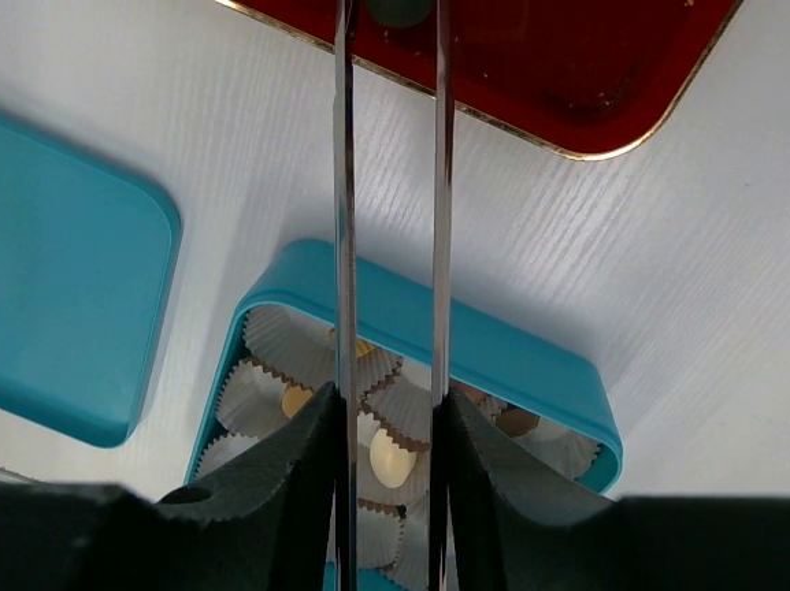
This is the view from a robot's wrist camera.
Was the camera aimed too far left to have the teal lid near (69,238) centred? Answer in JSON. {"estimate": "no"}
In the camera's view, which direction should the gripper travel to reach the teal lid, right or left? Answer in JSON. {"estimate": "left"}
